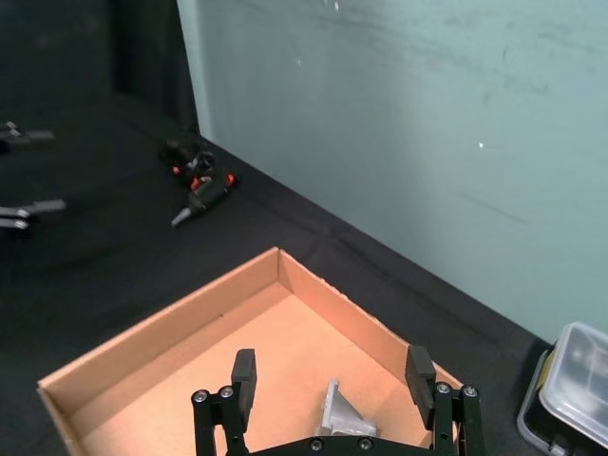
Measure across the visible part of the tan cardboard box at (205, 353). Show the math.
Real size ≈ 23.0 cm
Edge pixels: (75, 360), (407, 343)
Size in pixels = √((407 - 75)² + (360 - 343)²) = 332 px
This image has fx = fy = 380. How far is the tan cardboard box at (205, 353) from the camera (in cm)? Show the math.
Distance = focal length · real size / size in pixels = 380 · 23.0 / 332 = 26.3 cm
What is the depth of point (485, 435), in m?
0.267
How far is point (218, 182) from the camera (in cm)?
45.6
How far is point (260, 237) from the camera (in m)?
0.416
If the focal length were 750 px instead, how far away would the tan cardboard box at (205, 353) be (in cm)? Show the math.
Distance = focal length · real size / size in pixels = 750 · 23.0 / 332 = 52.0 cm
